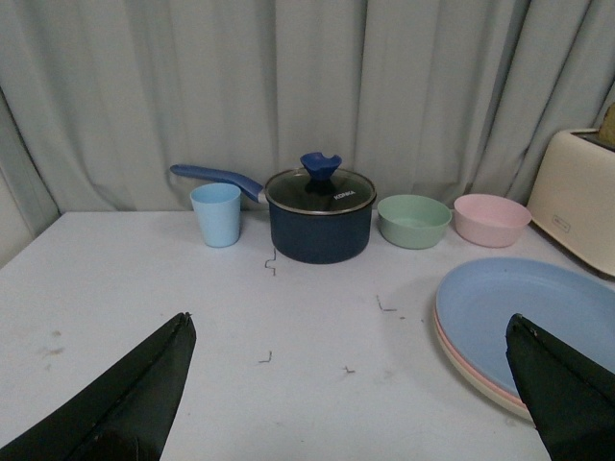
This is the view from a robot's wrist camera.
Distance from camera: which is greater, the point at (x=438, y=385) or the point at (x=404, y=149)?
The point at (x=404, y=149), I'd say.
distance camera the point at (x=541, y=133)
Roughly 63.0cm.
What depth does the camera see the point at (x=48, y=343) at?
About 44.2cm from the camera.
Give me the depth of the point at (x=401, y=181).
It's roughly 67.7cm from the lens.
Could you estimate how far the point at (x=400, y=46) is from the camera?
Somewhere near 54.4cm.
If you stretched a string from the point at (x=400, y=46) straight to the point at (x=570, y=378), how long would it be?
Estimated: 56.0cm.
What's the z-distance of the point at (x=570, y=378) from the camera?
Around 7.8cm.
